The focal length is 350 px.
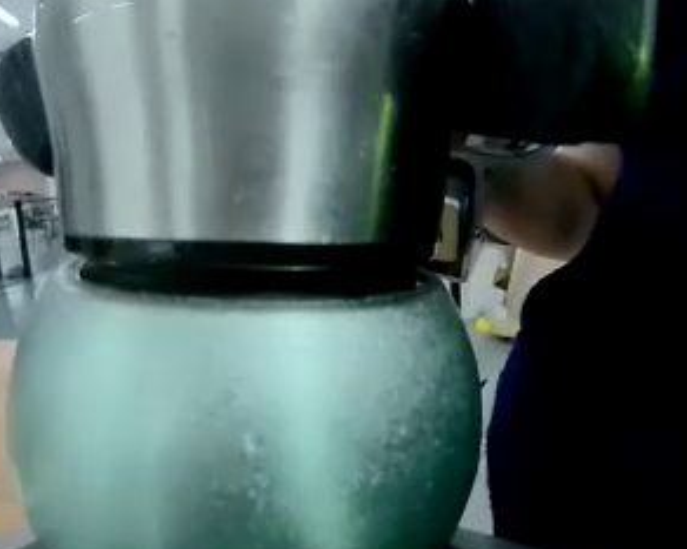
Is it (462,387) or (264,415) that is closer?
(264,415)

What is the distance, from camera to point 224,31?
36mm

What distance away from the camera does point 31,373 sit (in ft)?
0.128

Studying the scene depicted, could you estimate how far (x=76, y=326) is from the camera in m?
0.040

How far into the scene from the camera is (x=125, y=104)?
0.037 meters

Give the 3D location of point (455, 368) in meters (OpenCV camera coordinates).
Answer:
(0.020, 0.015, 0.061)

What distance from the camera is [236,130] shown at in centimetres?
4.0

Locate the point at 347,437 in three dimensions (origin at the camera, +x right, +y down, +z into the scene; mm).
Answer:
(1, 21, 44)

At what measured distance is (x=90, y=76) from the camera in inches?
1.40

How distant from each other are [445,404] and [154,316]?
0.155 feet

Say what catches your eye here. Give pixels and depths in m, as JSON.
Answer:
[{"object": "steel lid", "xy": [241, 83], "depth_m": 0.038}]

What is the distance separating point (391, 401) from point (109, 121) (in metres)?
0.053

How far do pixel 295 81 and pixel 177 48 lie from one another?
14 millimetres

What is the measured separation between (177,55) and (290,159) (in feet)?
0.058

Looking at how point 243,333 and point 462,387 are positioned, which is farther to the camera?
point 462,387

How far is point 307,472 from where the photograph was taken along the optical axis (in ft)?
0.134

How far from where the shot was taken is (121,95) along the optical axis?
36 mm
